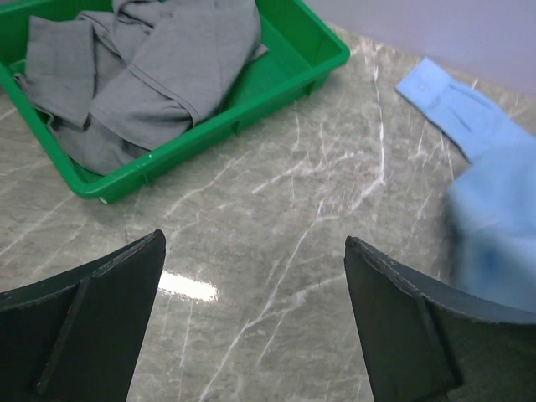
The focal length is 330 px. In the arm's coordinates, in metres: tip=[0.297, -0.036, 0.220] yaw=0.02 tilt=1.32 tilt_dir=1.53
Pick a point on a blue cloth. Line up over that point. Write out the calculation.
Blue cloth: at (496, 238)
Spot straight below the gripper: (215, 304)
Gap right in the picture: about 0.293 m
Gap up in the picture: about 0.070 m
Picture right, in the arm's axes = (cos(yaw), sin(yaw)) = (cos(0.02), sin(0.02)) = (1.000, 0.020)
Picture up, in the arm's axes = (-sin(yaw), cos(yaw)) = (-0.020, 1.000)
Move = gap right * picture right + gap up * picture up = 0.293 * (1.000, 0.020) + 0.070 * (-0.020, 1.000) = (0.292, 0.076) m
Target = tip + move = (0.297, -0.036) + (0.292, 0.076) = (0.589, 0.040) m
Distance to move = sqrt(0.292^2 + 0.076^2) = 0.302 m
Lined up to begin with (within 0.02 m)? 0.302 >= 0.02, so no
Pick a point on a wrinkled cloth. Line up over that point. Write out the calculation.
Wrinkled cloth: at (135, 74)
Spot straight below the gripper: (215, 304)
Gap right in the picture: about -0.107 m
Gap up in the picture: about 0.221 m
Picture right, in the arm's axes = (cos(yaw), sin(yaw)) = (cos(0.02), sin(0.02)) = (1.000, 0.020)
Picture up, in the arm's axes = (-sin(yaw), cos(yaw)) = (-0.020, 1.000)
Move = gap right * picture right + gap up * picture up = -0.107 * (1.000, 0.020) + 0.221 * (-0.020, 1.000) = (-0.111, 0.219) m
Target = tip + move = (0.297, -0.036) + (-0.111, 0.219) = (0.186, 0.183) m
Distance to move = sqrt((-0.111)^2 + 0.219^2) = 0.246 m
Lined up to begin with (within 0.02 m)? 0.246 >= 0.02, so no
